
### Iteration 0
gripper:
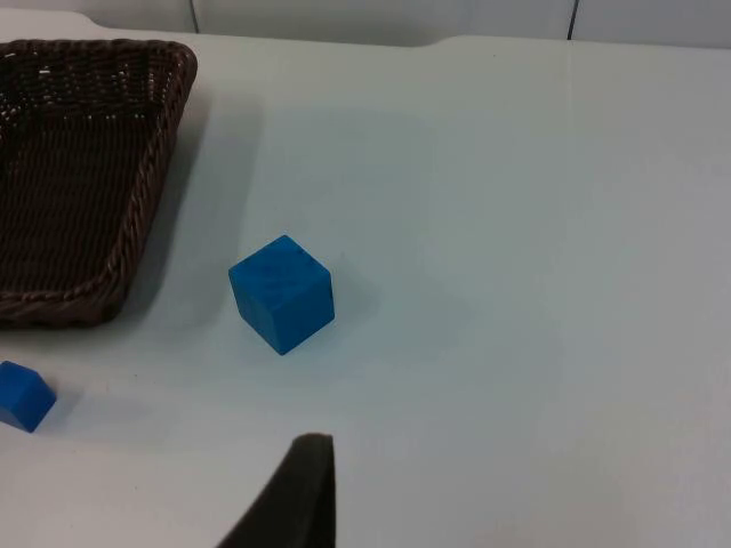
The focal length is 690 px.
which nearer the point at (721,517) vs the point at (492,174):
point at (721,517)
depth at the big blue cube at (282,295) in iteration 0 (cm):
43.8

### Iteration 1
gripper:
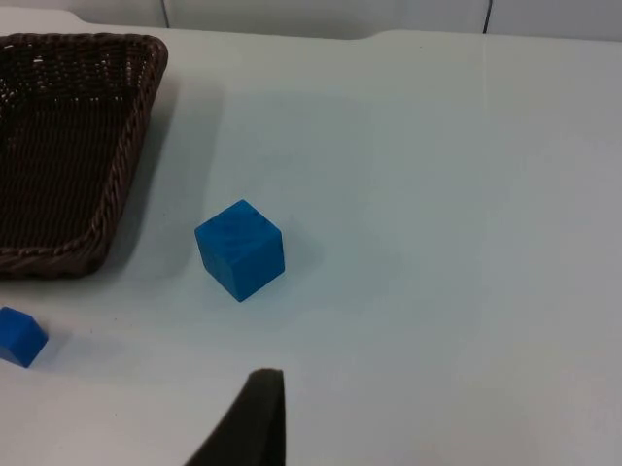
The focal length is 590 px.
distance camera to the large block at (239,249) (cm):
43.9

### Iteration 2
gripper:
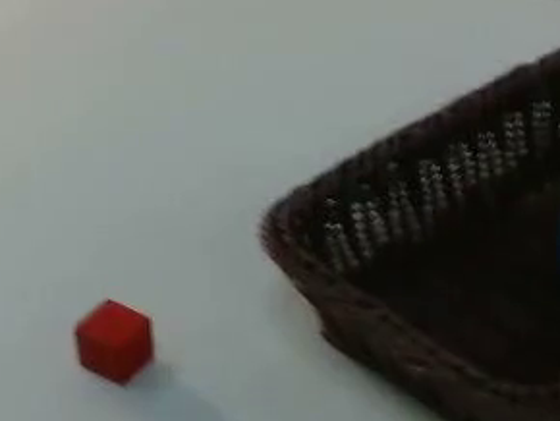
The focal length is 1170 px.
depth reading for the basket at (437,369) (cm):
51.6
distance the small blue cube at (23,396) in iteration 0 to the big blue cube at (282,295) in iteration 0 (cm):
16.8
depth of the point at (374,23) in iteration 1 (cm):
72.6
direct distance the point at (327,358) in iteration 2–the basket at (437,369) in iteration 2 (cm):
10.5
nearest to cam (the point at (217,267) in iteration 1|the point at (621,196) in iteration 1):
point at (217,267) in iteration 1
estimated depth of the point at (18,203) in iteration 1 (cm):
52.7
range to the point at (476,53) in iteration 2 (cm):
86.9
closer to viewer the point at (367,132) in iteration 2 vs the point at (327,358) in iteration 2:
point at (327,358) in iteration 2
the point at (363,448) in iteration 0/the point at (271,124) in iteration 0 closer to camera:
point at (363,448) in iteration 0
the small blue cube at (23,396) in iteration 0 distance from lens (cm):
42.7
